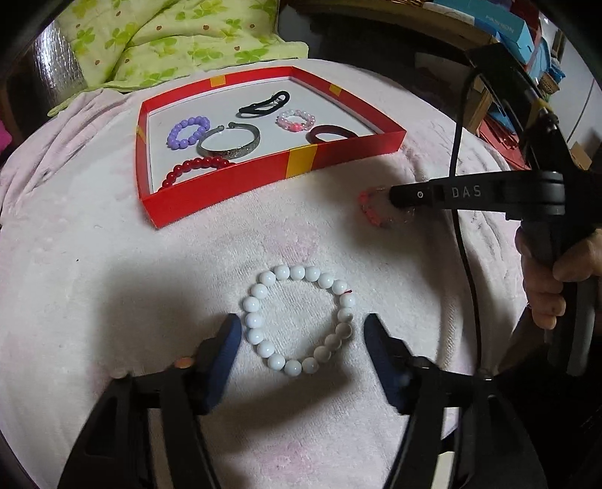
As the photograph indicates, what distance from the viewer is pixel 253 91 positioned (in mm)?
285

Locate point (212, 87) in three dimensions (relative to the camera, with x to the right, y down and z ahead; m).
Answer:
(-0.143, -0.275, 0.277)

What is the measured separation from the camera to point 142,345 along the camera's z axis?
0.375 feet

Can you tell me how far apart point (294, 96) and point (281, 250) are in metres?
0.264

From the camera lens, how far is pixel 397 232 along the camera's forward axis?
0.560ft

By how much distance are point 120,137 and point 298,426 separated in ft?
1.334

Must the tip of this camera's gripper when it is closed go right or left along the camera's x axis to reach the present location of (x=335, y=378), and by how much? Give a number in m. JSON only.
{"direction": "right", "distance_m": 0.020}

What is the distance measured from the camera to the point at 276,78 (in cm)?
31.5

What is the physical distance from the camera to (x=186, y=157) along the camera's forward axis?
19.0 centimetres

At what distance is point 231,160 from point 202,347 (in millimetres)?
165

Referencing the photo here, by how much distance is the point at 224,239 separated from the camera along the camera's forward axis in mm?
154

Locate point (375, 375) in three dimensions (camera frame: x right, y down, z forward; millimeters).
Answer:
(45, 71, 122)

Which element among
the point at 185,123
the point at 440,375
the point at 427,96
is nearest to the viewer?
the point at 440,375

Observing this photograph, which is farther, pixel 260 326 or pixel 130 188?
pixel 130 188

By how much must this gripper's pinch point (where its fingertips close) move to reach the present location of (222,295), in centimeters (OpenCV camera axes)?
(-4.8, -1.2, 0.5)

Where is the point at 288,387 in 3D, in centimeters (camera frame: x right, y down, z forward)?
(-0.7, 7.2, 11.5)

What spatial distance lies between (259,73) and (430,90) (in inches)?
25.48

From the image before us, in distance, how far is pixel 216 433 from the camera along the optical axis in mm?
97

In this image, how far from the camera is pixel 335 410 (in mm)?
111

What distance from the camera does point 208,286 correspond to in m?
0.138

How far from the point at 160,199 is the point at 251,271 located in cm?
8.1

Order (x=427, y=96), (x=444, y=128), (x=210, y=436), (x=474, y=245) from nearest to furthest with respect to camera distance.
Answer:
(x=210, y=436), (x=474, y=245), (x=444, y=128), (x=427, y=96)

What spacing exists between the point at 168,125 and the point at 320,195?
0.743 feet

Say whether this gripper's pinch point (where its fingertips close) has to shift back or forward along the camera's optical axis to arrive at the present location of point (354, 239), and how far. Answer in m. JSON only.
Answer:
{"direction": "forward", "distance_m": 0.032}

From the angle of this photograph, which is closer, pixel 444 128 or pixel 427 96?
pixel 444 128

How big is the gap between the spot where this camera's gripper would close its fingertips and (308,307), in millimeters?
9

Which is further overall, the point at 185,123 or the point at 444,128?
the point at 444,128
